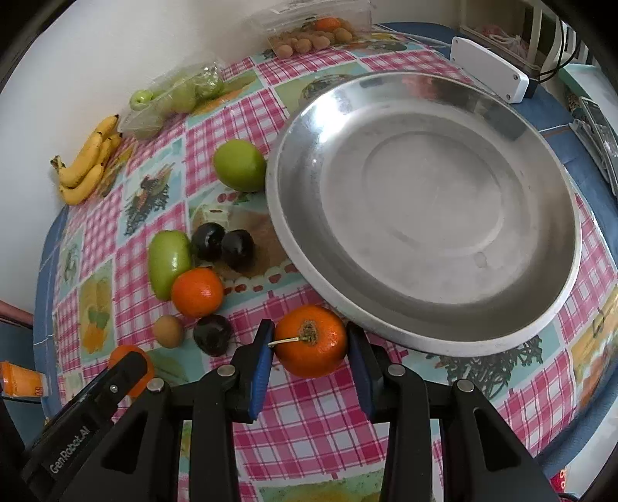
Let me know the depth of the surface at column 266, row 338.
102 mm.
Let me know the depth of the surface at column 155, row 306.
176 mm.
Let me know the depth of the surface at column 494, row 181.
136 mm.
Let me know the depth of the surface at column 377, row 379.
73 mm.
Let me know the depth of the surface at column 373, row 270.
140 mm.
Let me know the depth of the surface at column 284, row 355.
104 mm.
